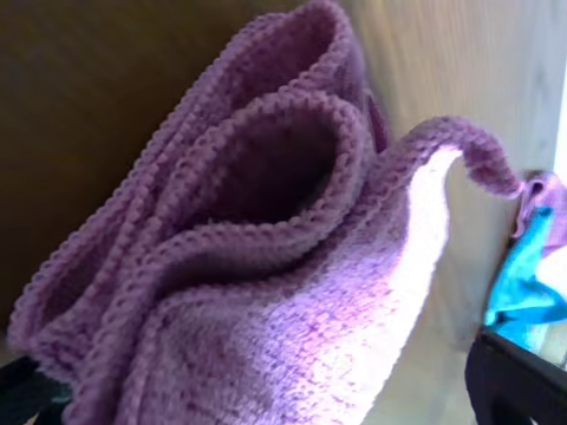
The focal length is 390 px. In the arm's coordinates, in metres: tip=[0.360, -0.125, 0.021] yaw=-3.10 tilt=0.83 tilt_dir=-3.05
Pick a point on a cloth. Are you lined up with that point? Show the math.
Cloth: pixel (220, 308)
Spot straight below the gripper: (275, 349)
Offset right in the image ≈ -0.015 m
Offset up in the image ≈ 0.021 m
Image right, in the arm's axes = (cos(yaw), sin(yaw)) = (cos(-3.10), sin(-3.10)) = (-0.999, -0.042)
Image up, in the arm's axes = (-sin(yaw), cos(yaw)) = (0.042, -0.999)
Move = offset right · image right + offset up · image up = -0.015 · (-0.999, -0.042) + 0.021 · (0.042, -0.999) = (0.016, -0.020) m
New position = tip + move = (0.360, -0.125) + (0.016, -0.020) = (0.376, -0.145) m
Length of the move = √(0.016² + (-0.020)²) = 0.026 m
Lined up (within 0.02 m)? 0.026 ≥ 0.02, so no
